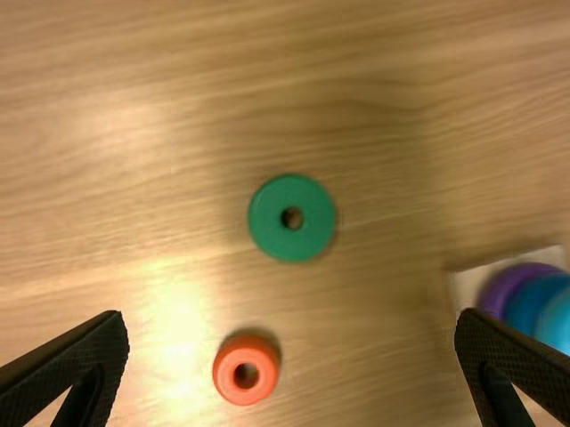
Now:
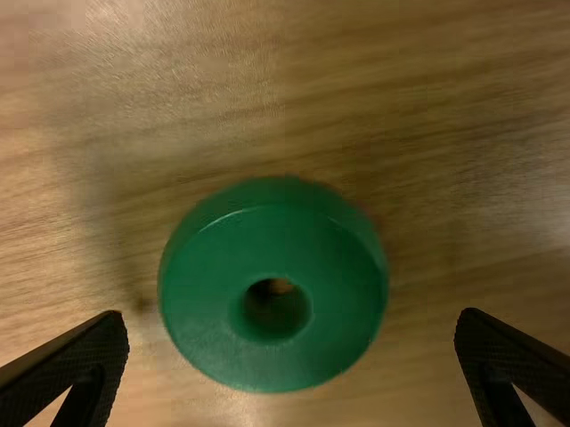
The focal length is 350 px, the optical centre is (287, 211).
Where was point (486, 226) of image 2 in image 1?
[373, 203]
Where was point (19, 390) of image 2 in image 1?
on the gripper
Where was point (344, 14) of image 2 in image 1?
[315, 127]
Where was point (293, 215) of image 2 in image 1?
[300, 181]
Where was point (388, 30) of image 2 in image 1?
[330, 133]
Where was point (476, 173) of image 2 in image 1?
[365, 182]
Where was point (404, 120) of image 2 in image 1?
[337, 161]
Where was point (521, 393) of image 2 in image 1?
on the gripper
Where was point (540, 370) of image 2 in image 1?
on the gripper
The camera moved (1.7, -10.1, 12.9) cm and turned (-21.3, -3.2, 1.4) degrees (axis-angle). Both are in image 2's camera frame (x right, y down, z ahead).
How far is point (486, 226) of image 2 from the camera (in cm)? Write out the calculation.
Match in image 1: (373, 203)
Lens distortion: small
Without the rotation = (373, 203) rotated by (21.3, 3.2, -1.4) degrees = (401, 61)
Disparity in y = 61 - 226 = -165 px
Pixels from centre = 61 - 211 = -150 px
Depth = (focal length * move down - pixels from centre * move ahead) / disparity = (350 * (-10.1) - (-150) * 12.9) / (-165) = (-3535 - (-1935)) / (-165) = -1600 / (-165) = 9.7 cm
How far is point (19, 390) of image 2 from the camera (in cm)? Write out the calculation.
Match in image 1: it moves with the camera, so can't triangulate
Depth: about 5.6 cm
